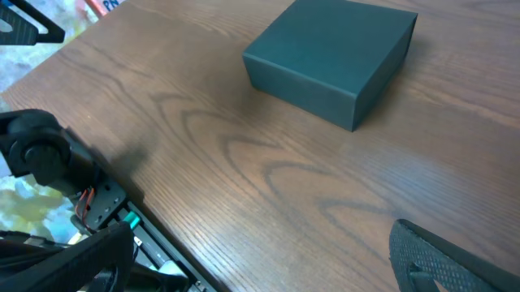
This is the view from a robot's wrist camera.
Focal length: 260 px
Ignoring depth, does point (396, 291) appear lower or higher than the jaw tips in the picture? lower
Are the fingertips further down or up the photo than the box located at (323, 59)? down
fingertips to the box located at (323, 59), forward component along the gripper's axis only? 32.1 centimetres
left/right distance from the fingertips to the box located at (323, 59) right 9.2 centimetres
